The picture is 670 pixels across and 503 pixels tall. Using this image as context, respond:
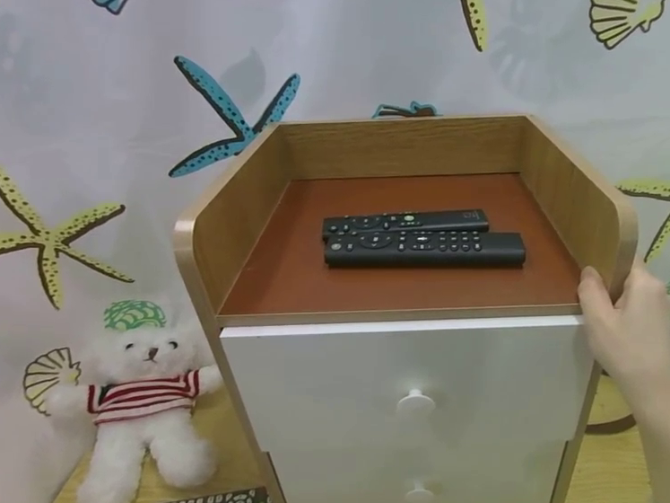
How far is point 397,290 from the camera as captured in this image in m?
0.361

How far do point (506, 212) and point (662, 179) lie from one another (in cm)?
28.6

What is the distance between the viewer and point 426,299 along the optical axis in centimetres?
34.9

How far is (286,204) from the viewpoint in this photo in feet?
1.725

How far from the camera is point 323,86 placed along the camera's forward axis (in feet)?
1.822

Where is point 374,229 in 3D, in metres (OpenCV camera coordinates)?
(0.035, -0.021, 0.419)

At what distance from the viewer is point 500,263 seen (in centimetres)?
36.3

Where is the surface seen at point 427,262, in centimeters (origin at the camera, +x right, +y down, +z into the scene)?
(7.4, 1.0, 37.5)

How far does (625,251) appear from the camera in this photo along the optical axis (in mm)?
292

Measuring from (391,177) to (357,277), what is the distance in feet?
0.738

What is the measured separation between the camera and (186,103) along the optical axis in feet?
1.927

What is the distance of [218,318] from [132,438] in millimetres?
457

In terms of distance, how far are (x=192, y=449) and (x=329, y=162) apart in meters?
0.476

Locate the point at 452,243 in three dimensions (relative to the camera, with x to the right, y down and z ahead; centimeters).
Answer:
(9.5, -0.8, 37.7)

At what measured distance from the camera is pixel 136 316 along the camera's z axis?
0.793 meters

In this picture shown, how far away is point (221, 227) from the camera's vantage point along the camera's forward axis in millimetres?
375
